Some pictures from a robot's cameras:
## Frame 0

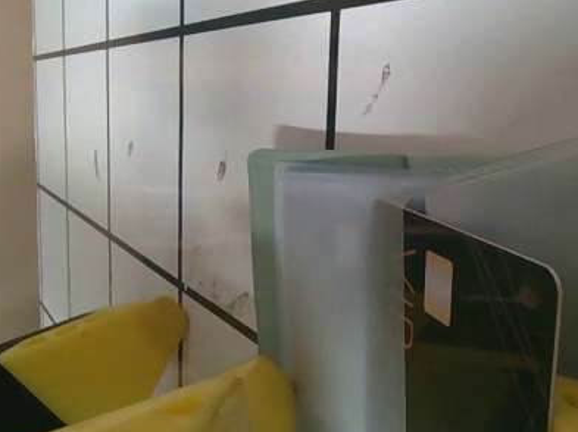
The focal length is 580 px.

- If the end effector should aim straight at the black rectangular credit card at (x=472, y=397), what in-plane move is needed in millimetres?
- Right by 15 millimetres; up by 4 millimetres.
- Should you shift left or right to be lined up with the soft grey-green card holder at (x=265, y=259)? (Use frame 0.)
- Left.
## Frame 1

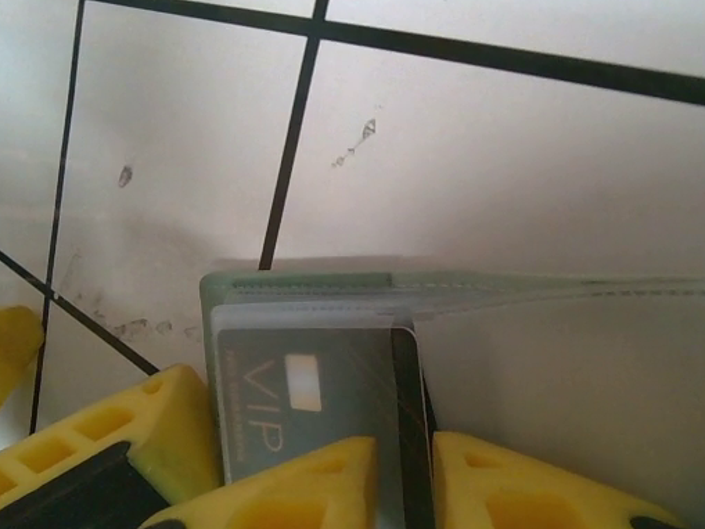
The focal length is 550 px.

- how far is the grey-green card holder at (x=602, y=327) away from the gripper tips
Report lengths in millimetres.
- About 40 millimetres.
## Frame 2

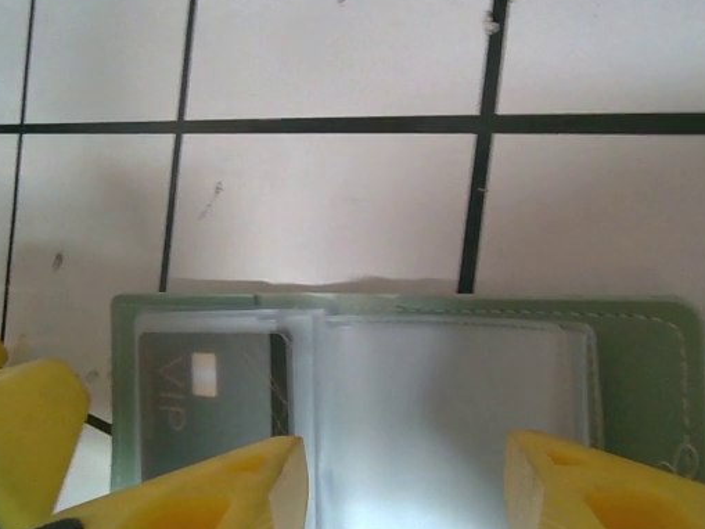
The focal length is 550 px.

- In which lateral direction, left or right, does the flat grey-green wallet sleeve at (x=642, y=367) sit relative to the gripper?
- Right.
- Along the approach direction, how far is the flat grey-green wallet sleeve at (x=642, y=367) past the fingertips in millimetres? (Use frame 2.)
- About 10 millimetres.
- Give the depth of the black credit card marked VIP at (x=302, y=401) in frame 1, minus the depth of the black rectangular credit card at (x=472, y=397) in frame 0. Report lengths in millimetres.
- 27 millimetres.
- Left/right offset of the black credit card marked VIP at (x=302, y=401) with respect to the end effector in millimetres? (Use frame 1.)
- Left by 21 millimetres.
